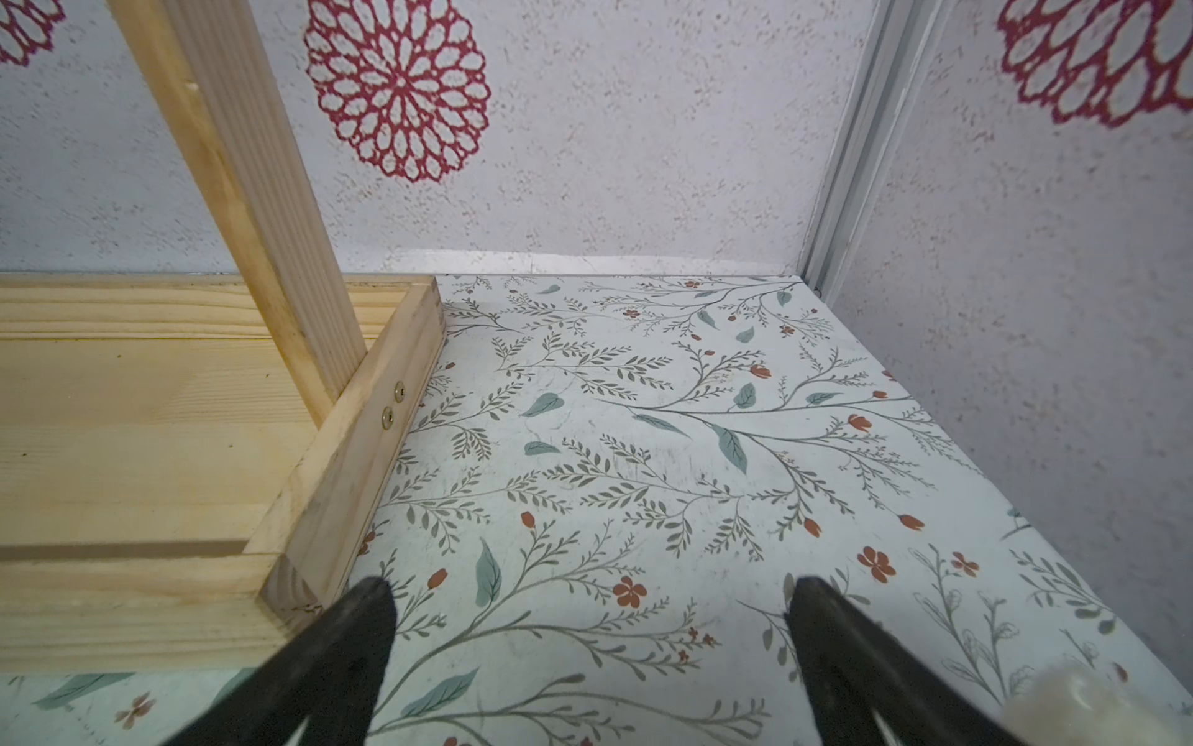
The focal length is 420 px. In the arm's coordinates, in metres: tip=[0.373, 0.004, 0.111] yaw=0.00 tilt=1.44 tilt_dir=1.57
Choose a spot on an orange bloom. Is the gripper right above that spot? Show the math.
Orange bloom: at (876, 561)
Spot straight below the gripper: below the picture
Offset right in the picture: about 0.151 m
Offset up in the picture: about 0.081 m
Picture right, in the arm's axes = (cos(yaw), sin(yaw)) = (cos(0.00), sin(0.00)) = (1.000, 0.000)
Picture up, in the arm's axes = (-sin(yaw), cos(yaw)) = (0.000, 1.000)
Move = offset right * picture right + offset up * picture up = 0.151 * (1.000, 0.000) + 0.081 * (0.000, 1.000) = (0.151, 0.081) m
Target = tip + move = (0.373, 0.004) + (0.151, 0.081) = (0.524, 0.085) m
Distance to move = sqrt(0.151^2 + 0.081^2) = 0.171 m
Lined up (within 0.02 m)? 0.171 >= 0.02, so no
